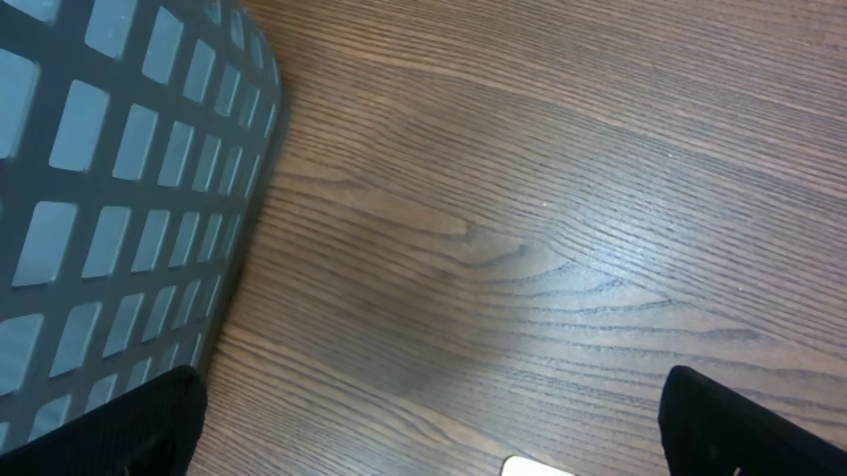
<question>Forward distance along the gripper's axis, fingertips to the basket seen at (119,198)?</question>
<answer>70 mm</answer>
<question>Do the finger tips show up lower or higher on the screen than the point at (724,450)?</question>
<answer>higher</answer>
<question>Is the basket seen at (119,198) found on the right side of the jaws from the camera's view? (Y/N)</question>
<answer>N</answer>
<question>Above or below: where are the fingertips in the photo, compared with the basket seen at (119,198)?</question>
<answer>below</answer>
